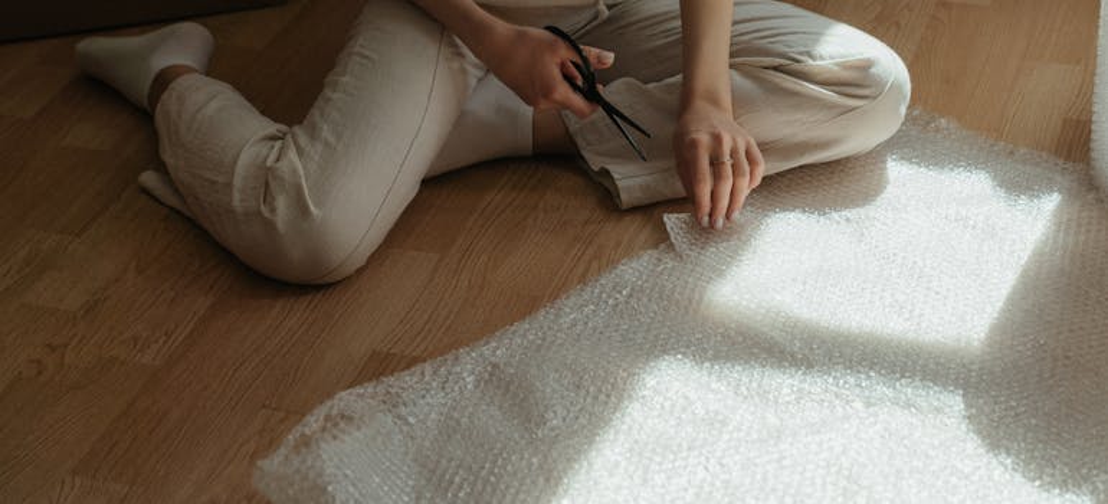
Straight-line distance, the white sock at (144,56) to the point at (1029,71): 123 cm.
The depth at the white sock at (144,56) is 293 cm.
In this photo, of the point at (1029,71) and the point at (681,367), the more distant one is the point at (1029,71).
Judging by eye, the scissors are 255 cm from the camera.
The point at (938,205) appears at a camera distance of 263 cm.
